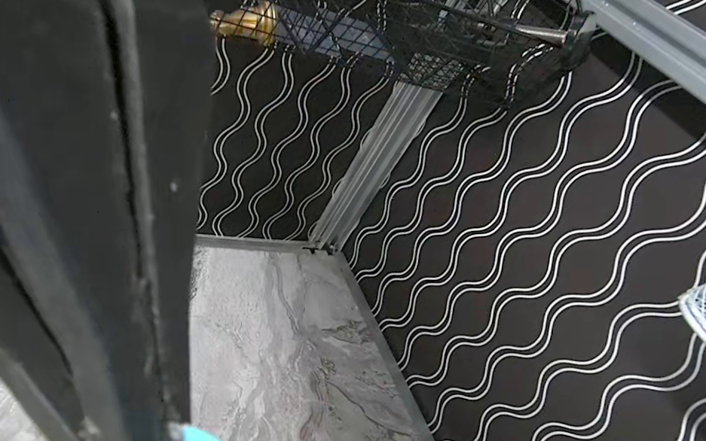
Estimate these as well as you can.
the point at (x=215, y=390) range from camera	18.9 in
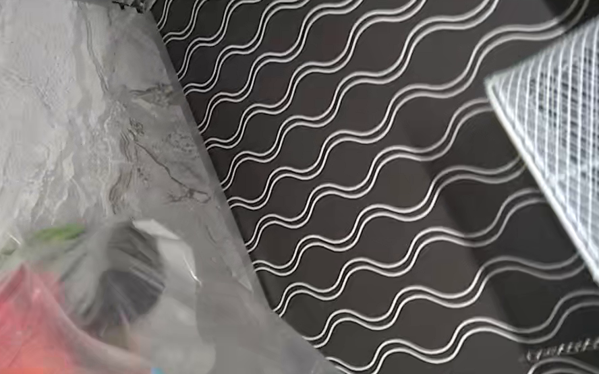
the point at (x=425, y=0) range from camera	18.7 in
